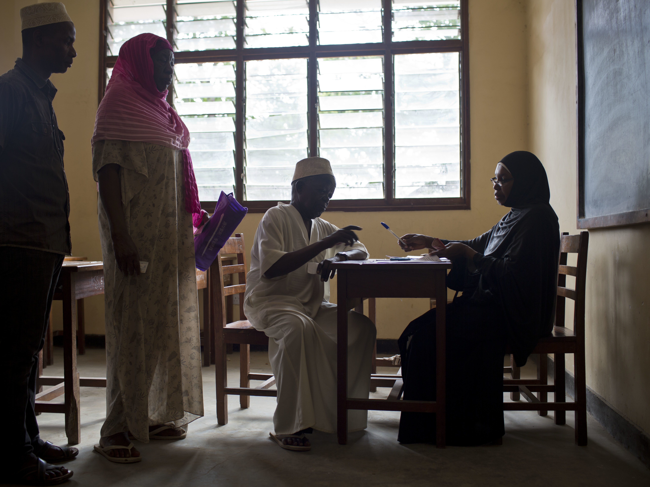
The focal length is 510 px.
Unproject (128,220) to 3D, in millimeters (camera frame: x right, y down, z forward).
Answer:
(-826, -98, 2107)

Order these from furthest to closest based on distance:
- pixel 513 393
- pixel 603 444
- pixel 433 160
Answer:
pixel 433 160 > pixel 513 393 > pixel 603 444

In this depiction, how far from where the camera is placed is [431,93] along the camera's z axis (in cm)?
436

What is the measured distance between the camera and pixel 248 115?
457cm

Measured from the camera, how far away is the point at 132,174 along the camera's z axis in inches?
82.9

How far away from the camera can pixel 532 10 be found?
4041 millimetres

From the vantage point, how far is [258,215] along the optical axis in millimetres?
4533

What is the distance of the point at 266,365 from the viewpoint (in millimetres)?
3905

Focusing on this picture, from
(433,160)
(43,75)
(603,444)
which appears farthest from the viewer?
(433,160)

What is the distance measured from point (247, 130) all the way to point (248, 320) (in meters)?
2.43

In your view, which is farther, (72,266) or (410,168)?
(410,168)

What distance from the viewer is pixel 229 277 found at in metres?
4.19

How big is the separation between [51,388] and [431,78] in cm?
365

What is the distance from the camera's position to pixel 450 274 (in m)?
2.68

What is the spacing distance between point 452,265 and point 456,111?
2121 mm

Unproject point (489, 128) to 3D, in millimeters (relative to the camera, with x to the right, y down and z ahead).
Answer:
(1375, -963, 4255)

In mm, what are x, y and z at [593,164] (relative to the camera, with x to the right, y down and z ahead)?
(1393, -413, 2652)

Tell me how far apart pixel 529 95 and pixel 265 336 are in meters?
3.09

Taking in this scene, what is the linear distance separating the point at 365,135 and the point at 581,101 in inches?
76.5

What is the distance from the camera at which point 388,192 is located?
4.37 meters

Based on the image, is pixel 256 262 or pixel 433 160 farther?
pixel 433 160

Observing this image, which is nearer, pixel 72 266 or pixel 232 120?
pixel 72 266

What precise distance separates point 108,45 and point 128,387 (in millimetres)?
3808
